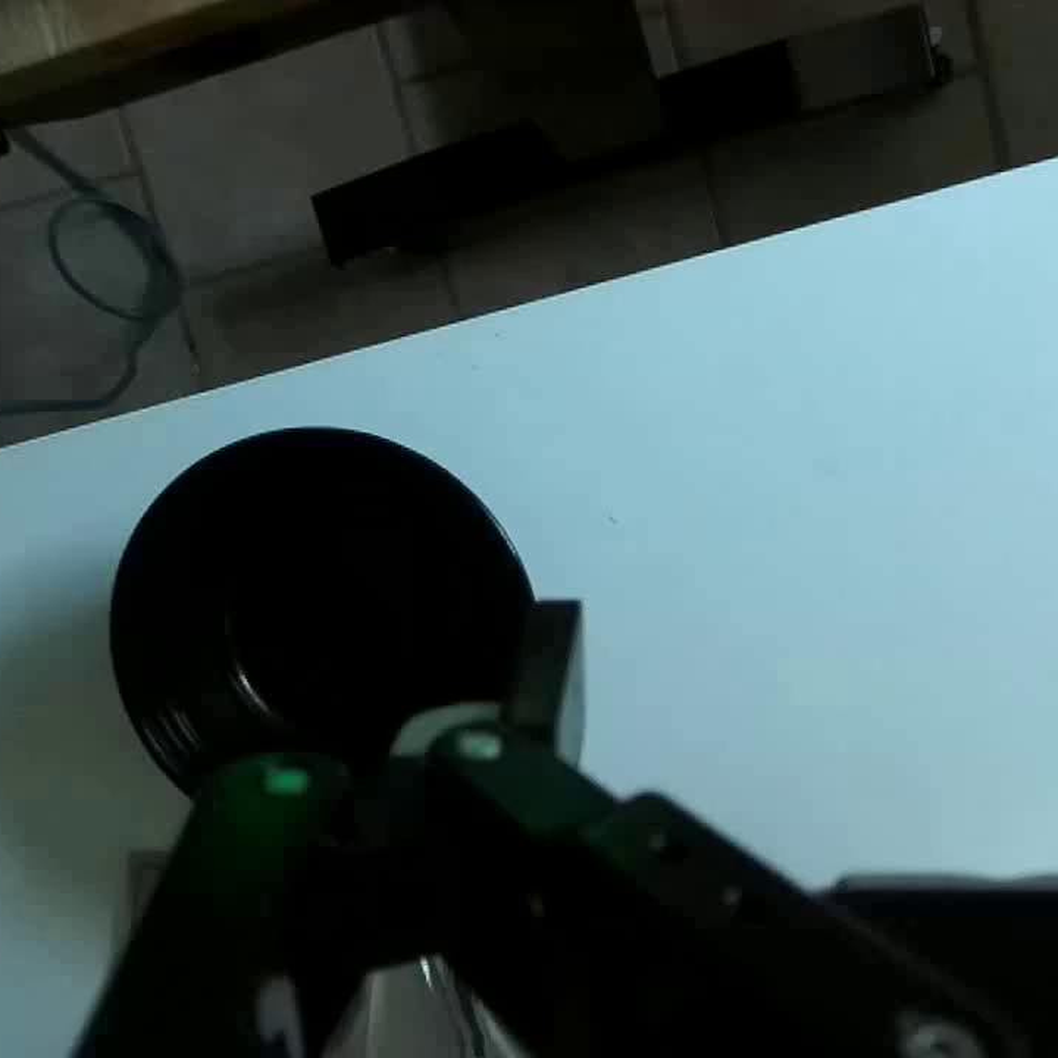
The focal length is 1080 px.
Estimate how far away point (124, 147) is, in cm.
123.6
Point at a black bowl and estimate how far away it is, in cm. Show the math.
Position in the image: (324, 597)
Opposite edges: (127, 708), (481, 504)
Apparent span = √((481 − 127)² + (708 − 504)²) = 409 px
Physical span ≈ 17.2 cm
Depth = focal length × physical span / apparent span = 1080 × 17.2 / 409 = 45.4 cm
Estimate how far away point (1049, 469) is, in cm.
47.2
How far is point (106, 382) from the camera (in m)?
1.270
